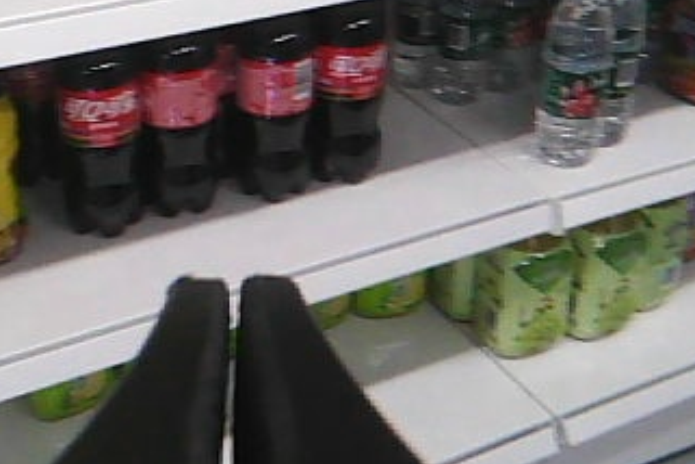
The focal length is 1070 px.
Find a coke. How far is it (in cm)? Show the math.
Location: (98, 83)
Opposite edges: (64, 142), (136, 141)
Span in pixels = sqrt((136 - 64)^2 + (142 - 141)^2) = 72 px
True span: about 6.6 cm
Distance = focal length * true span / span in pixels = 1070 * 6.6 / 72 = 98.1 cm
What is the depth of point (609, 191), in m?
1.13
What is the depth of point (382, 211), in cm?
108.8
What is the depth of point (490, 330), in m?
1.26
